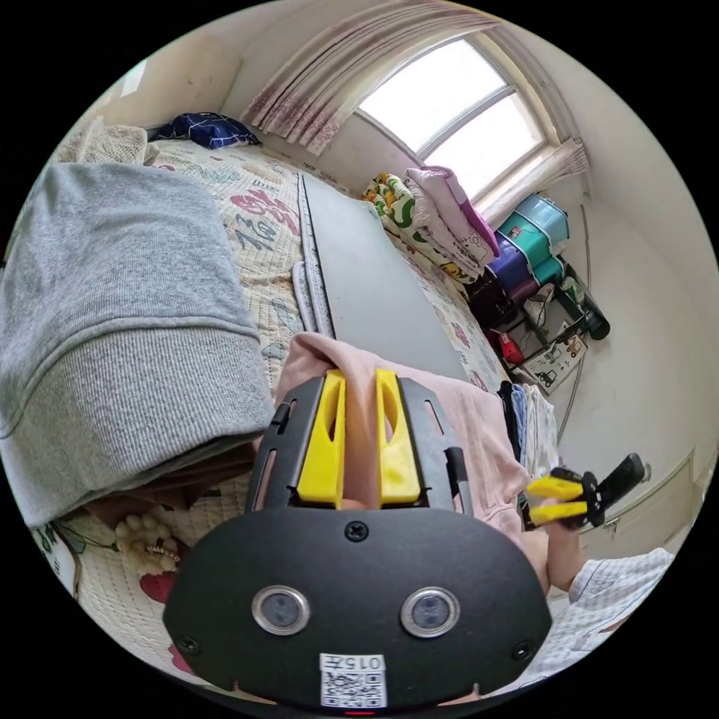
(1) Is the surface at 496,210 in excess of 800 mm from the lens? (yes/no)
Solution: Yes.
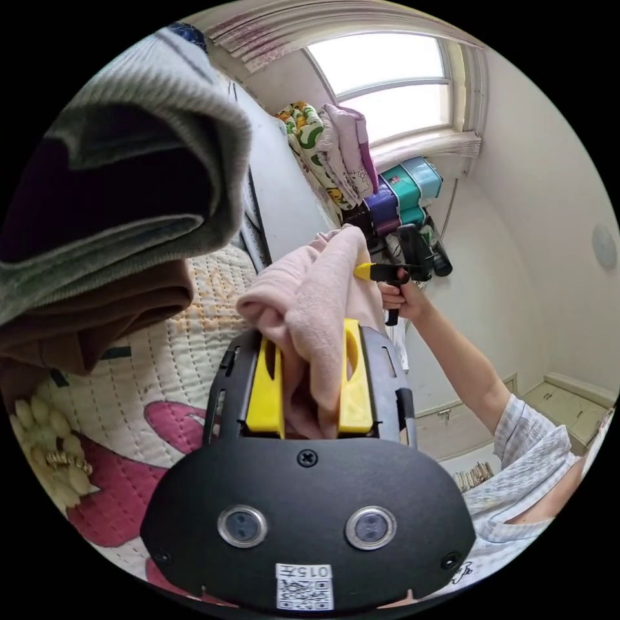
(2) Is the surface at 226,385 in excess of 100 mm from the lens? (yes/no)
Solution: No.
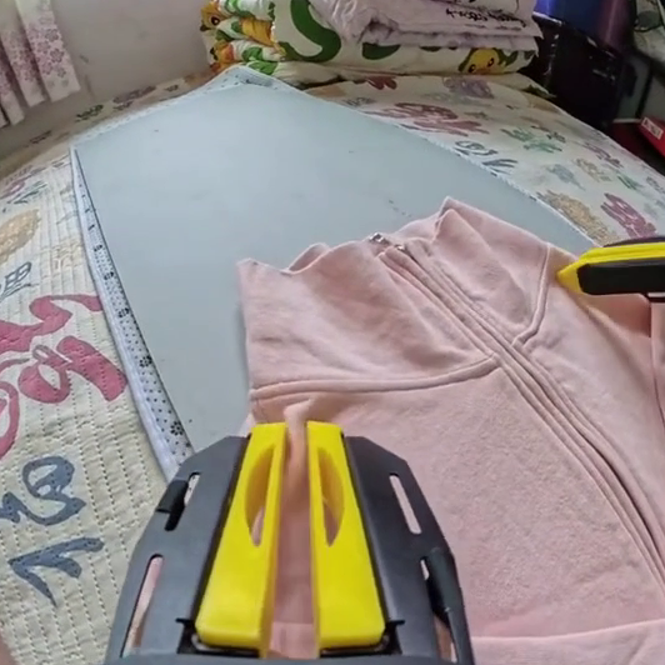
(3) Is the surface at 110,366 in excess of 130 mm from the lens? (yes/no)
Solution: Yes.
